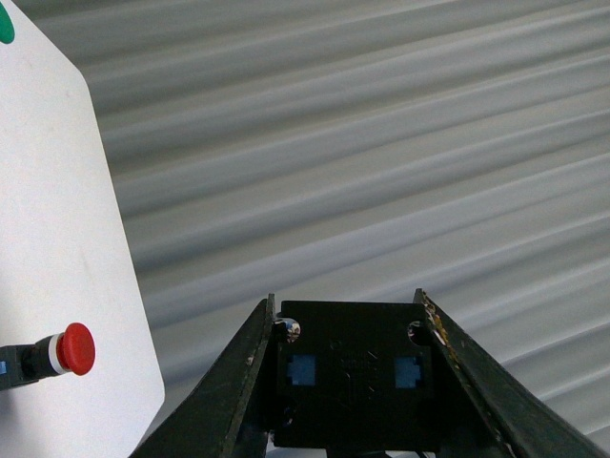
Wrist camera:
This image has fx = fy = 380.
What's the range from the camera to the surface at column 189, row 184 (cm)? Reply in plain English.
Estimated at 89.3 centimetres.
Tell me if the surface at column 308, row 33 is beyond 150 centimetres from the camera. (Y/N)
N
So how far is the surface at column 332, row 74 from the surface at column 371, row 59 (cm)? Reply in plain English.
Around 11.9 centimetres, point to point.
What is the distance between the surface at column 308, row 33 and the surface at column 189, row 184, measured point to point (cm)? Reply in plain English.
I'd say 50.1 centimetres.
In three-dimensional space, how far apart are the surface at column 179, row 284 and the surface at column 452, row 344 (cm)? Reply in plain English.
About 84.4 centimetres, straight-line.
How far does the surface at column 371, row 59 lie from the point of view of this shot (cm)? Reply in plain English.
100.4 centimetres.
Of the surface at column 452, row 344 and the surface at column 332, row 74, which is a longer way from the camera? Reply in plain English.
The surface at column 332, row 74, I'd say.
